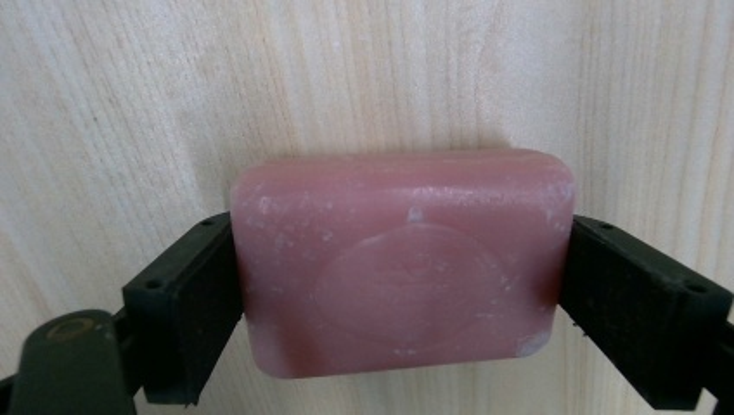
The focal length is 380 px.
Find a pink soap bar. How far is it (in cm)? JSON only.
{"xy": [400, 246], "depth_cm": 7.2}
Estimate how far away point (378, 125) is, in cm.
10.0
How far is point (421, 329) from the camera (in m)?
0.078
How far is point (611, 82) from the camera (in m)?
0.102
